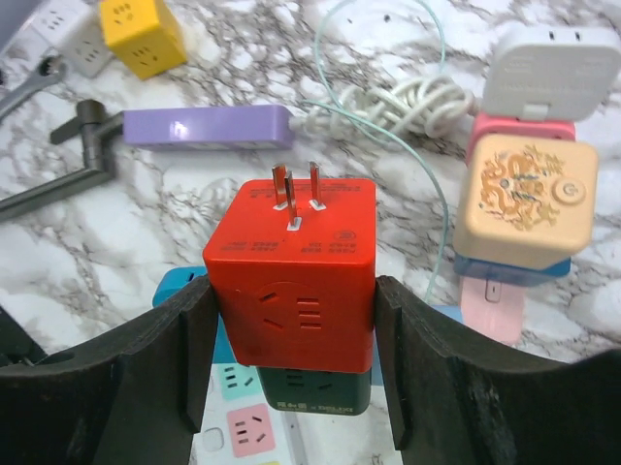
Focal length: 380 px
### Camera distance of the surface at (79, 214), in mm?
401 millimeters from the camera.

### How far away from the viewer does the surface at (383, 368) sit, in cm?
The surface at (383, 368) sits about 13.7 centimeters away.

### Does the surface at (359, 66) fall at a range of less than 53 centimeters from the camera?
yes

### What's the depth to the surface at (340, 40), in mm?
Roughly 391 millimeters.

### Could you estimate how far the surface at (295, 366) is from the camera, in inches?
It's about 6.1 inches away.

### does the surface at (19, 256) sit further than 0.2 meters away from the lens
yes

